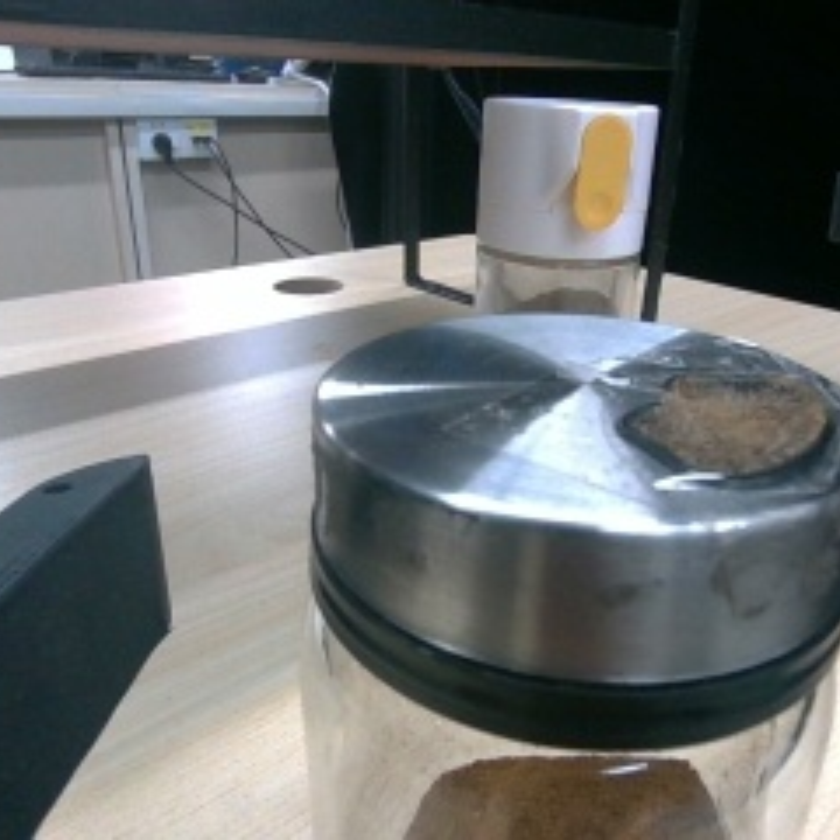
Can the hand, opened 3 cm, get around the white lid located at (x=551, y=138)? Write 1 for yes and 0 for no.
0
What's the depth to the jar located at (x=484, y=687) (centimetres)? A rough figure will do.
I'd say 8 cm.
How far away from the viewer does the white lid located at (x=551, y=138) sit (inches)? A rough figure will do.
Somewhere near 11 in.
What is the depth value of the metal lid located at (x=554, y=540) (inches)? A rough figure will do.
3 in, roughly.
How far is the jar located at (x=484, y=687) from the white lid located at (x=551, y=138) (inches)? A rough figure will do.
I'd say 9 in.
